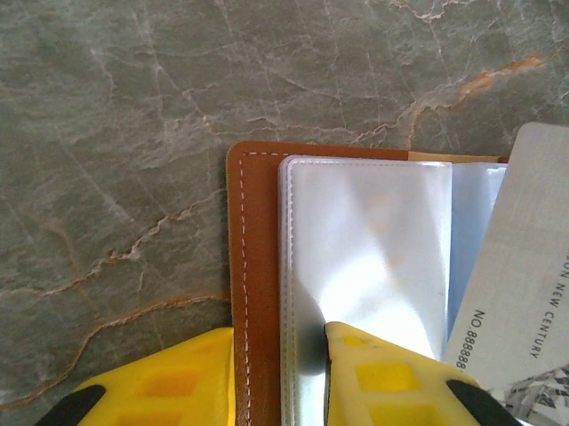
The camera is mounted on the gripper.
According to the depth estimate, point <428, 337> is 4.2 inches from the camera.
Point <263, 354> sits 3.5 inches from the camera.
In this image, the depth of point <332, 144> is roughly 4.2 inches.
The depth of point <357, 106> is 4.4 inches.
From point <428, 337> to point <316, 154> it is 2.6 inches.
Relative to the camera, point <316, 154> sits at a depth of 4.1 inches.
